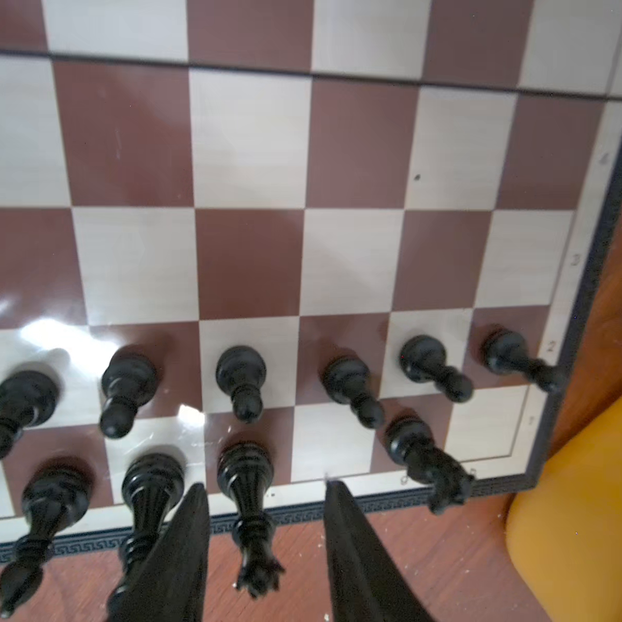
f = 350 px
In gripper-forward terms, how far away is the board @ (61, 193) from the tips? 3.1 cm
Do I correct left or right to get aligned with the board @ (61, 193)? left
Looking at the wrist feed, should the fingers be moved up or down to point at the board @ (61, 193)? up
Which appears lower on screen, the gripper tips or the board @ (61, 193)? the gripper tips
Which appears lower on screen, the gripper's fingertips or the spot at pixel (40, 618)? the spot at pixel (40, 618)
